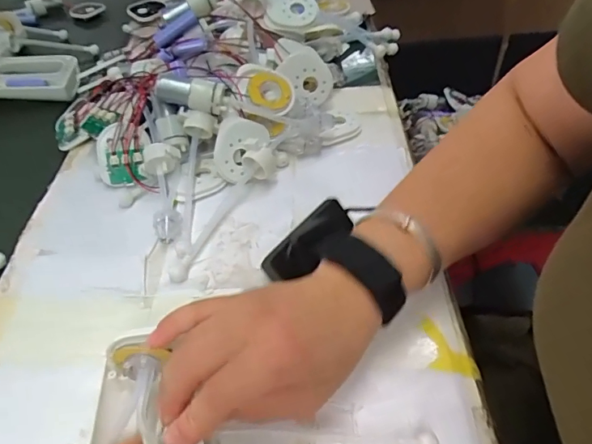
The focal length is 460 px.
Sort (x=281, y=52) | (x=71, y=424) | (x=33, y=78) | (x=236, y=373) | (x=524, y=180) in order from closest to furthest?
1. (x=236, y=373)
2. (x=71, y=424)
3. (x=524, y=180)
4. (x=281, y=52)
5. (x=33, y=78)

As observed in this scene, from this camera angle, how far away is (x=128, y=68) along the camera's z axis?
1.493 feet

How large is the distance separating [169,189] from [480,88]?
70.5cm

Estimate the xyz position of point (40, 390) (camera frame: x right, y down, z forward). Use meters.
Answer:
(-0.161, 0.107, 0.282)

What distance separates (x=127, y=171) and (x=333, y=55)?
1.009 feet

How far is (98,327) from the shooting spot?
1.031ft

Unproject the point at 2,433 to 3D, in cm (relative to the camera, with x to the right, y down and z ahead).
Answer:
(-17.3, 12.5, 26.2)

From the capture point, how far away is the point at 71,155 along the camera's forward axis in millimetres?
470

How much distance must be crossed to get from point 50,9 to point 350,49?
0.52m

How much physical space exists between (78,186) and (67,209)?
0.096ft

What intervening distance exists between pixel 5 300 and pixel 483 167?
1.145 feet

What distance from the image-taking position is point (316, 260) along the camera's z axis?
296 millimetres

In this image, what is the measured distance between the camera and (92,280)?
0.34 m

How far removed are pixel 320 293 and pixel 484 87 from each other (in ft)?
2.56

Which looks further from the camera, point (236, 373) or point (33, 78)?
point (33, 78)

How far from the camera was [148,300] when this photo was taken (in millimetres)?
333

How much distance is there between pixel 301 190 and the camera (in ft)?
1.39

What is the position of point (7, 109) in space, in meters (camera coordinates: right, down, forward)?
(-0.367, -0.143, 0.565)

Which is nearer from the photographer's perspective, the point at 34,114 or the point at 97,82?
the point at 97,82

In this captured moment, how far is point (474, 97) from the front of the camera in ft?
2.95

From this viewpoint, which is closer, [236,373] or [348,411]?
[236,373]

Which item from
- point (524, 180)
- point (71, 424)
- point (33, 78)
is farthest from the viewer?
point (33, 78)

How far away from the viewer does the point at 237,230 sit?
380 mm
